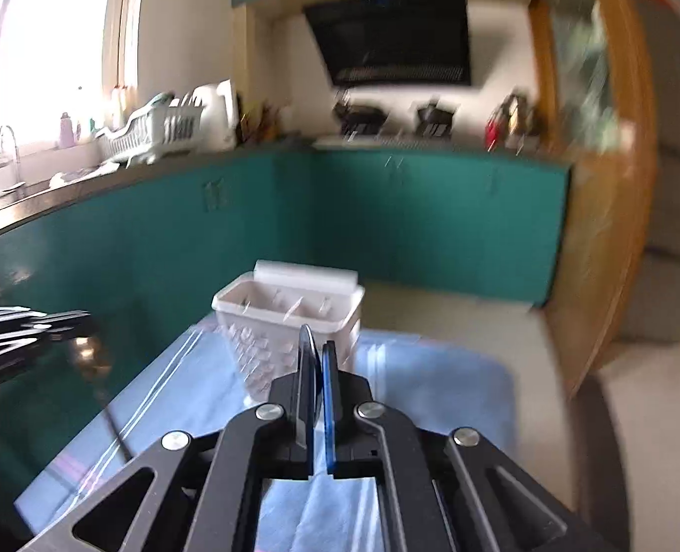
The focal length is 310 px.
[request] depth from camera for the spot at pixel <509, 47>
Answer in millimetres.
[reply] 1256 mm
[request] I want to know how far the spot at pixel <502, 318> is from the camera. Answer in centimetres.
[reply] 135.2 cm
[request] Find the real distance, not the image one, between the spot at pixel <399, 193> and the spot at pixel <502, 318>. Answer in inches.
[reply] 31.2 in
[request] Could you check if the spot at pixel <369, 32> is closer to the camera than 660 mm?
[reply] no
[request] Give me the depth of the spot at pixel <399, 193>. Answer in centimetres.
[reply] 141.0 cm
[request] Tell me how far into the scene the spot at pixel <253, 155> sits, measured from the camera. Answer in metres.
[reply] 1.037 m
